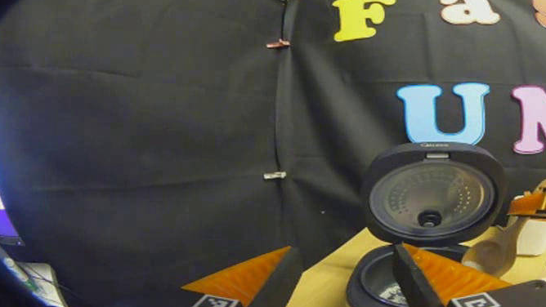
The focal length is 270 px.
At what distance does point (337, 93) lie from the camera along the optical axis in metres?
1.02

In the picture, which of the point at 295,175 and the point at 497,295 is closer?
the point at 497,295

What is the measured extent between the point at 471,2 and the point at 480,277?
1097 mm

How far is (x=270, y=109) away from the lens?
1152 mm

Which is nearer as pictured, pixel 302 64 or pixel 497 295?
pixel 497 295

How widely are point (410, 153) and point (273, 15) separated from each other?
3.727ft

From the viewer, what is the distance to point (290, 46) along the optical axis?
1.14 m

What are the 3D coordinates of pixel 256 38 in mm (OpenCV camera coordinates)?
(-106, -581, 1083)

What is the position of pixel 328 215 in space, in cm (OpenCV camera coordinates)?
(24.1, 32.2, 112.5)

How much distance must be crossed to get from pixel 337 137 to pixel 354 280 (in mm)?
760

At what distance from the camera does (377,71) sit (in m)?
0.91

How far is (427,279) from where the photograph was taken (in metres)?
0.09

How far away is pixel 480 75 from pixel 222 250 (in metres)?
1.23

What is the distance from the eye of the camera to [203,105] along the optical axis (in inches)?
36.85

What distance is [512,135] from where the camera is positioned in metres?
0.61

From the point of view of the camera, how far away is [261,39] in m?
1.10

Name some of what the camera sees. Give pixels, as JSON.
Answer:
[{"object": "black rice cooker", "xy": [387, 293]}, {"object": "wooden spoon", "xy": [492, 252]}]

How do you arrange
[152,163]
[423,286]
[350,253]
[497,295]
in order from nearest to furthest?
[497,295], [423,286], [350,253], [152,163]
